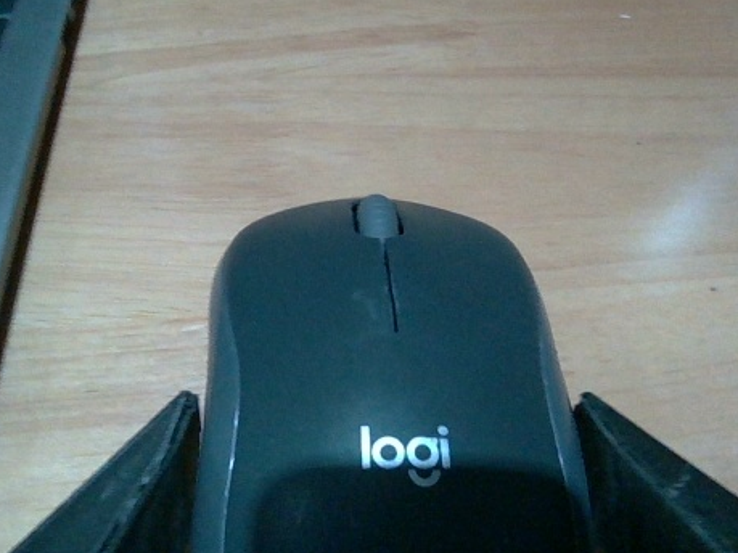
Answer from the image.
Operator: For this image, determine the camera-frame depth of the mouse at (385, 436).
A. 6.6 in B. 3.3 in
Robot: B. 3.3 in
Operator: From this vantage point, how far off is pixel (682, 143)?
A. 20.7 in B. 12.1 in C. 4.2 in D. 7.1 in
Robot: D. 7.1 in
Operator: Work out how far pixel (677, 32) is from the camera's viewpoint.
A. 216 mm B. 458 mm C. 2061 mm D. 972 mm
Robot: A. 216 mm
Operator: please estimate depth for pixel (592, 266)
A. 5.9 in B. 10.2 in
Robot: A. 5.9 in
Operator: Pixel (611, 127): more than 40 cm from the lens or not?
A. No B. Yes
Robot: A. No
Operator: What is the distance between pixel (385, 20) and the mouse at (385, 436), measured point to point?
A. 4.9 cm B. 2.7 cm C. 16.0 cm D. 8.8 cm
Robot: C. 16.0 cm
